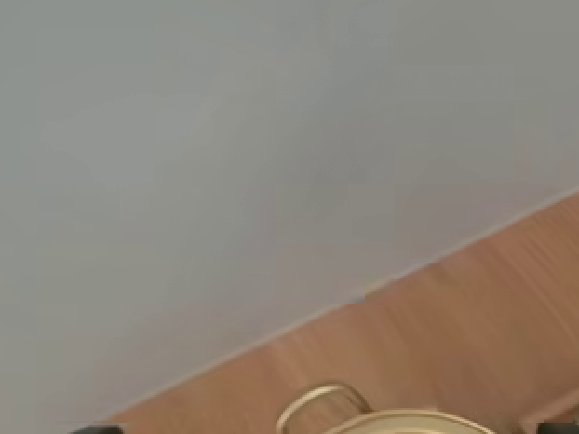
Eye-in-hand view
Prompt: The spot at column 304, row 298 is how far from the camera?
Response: The camera is 20.2 inches from the spot at column 304, row 298.

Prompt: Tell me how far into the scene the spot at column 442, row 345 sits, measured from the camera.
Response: It's roughly 19.7 inches from the lens.

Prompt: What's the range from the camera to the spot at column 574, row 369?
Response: Depth: 18.4 inches.

